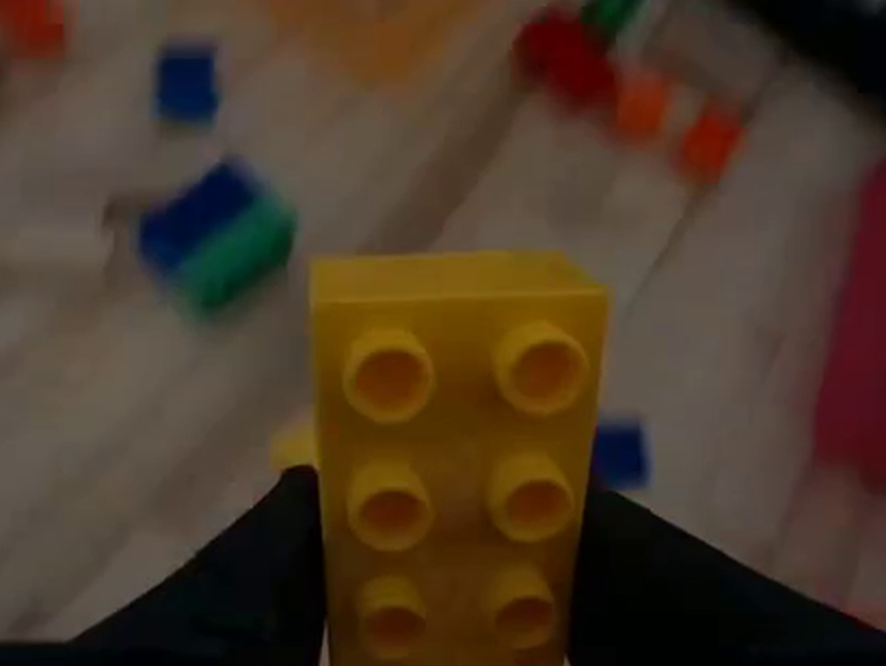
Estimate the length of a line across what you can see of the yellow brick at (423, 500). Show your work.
Physical size ≈ 3.1 cm
Endpoints: (320, 500), (584, 500)
Size in the image = 584 - 320 = 264 px
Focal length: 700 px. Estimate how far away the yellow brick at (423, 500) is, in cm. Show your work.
Distance = focal length · physical size / size in the image = 700 · 3.1 / 264 = 8.2 cm
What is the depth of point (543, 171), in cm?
42.6
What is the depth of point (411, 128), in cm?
41.4
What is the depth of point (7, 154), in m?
0.35
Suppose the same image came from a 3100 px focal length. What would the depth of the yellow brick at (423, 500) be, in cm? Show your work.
Distance = focal length · physical size / size in the image = 3100 · 3.1 / 264 = 36.4 cm
